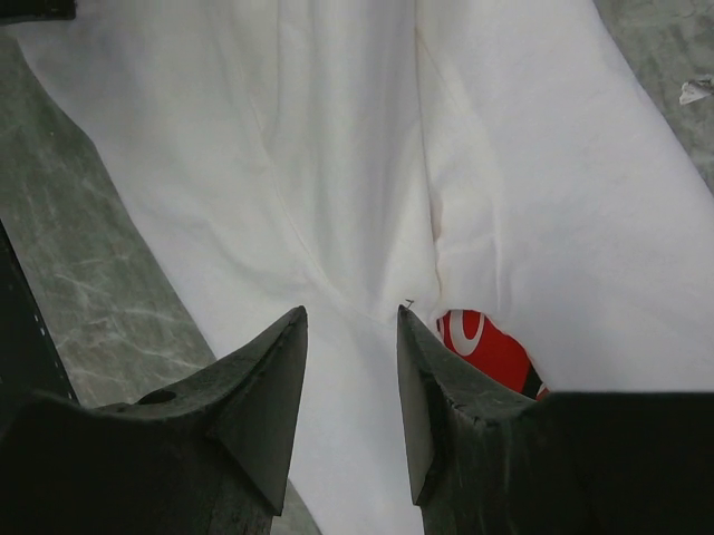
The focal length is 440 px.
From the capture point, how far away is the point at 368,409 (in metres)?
0.247

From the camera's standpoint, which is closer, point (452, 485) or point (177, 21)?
point (452, 485)

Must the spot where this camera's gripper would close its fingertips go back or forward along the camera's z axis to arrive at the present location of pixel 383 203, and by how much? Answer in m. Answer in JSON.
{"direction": "forward", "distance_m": 0.047}

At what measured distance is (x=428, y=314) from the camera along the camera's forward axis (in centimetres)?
20.6

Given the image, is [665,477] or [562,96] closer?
[665,477]

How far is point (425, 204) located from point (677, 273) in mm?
113

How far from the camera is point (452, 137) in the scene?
0.667ft

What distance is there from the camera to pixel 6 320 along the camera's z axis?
1.089 feet

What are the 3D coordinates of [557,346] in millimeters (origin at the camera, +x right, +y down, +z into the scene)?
(91, 38, 207)

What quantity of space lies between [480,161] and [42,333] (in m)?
0.333

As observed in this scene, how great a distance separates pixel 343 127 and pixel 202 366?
0.611 feet

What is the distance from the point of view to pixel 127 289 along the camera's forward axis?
29.0 centimetres

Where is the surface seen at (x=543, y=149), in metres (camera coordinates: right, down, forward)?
(0.078, -0.050, 0.191)

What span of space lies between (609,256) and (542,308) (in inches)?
1.45

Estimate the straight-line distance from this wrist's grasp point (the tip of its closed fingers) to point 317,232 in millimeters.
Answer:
75

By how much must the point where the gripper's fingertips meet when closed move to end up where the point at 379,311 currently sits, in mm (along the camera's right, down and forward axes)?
(12, 4, 63)

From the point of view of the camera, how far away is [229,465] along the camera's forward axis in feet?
0.226

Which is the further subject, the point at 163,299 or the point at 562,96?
the point at 163,299

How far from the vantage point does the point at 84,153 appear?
0.914 feet

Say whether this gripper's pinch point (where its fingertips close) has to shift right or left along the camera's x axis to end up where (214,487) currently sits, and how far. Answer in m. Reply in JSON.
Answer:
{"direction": "left", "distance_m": 0.017}

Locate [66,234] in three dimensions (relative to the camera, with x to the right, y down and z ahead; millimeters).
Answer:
(-205, -21, 297)

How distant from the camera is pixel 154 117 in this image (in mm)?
255

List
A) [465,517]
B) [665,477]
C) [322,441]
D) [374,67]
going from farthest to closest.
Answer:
[322,441] > [374,67] > [465,517] > [665,477]

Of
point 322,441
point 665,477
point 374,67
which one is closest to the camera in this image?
point 665,477

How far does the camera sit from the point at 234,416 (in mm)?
71

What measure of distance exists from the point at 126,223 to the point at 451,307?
0.691ft

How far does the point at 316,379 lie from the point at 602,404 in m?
0.233
